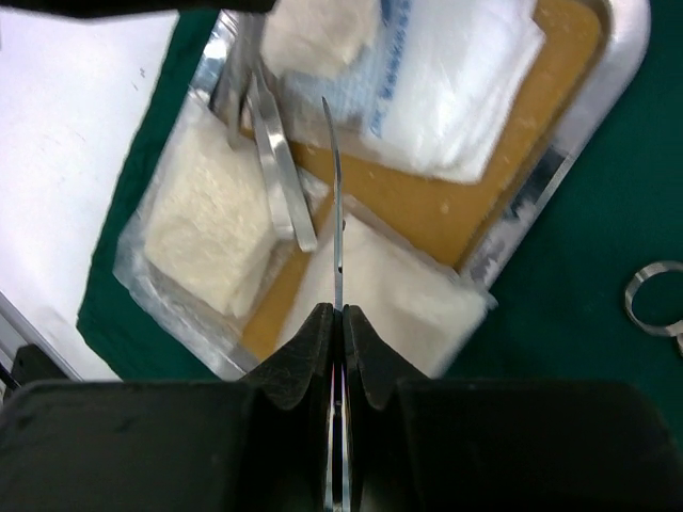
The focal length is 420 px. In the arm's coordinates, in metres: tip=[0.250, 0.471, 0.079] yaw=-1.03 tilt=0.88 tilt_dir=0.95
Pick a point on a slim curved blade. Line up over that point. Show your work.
Slim curved blade: pixel (335, 203)
Where the gripper would land: (371, 291)
Gap right in the image ≈ -0.027 m
Gap up in the image ≈ 0.039 m
Image right, in the arm's axes = (cos(yaw), sin(yaw)) = (cos(-1.03), sin(-1.03)) = (0.515, -0.857)
Image up, in the arm's axes = (-sin(yaw), cos(yaw)) = (0.857, 0.515)
Move = gap right × image right + gap up × image up = -0.027 × (0.515, -0.857) + 0.039 × (0.857, 0.515) = (0.020, 0.043) m
Target = tip + move = (0.250, 0.471) + (0.020, 0.043) = (0.270, 0.514) m
Length of the move = √(0.020² + 0.043²) = 0.047 m
Already lined up (within 0.02 m)? 0.047 ≥ 0.02, so no
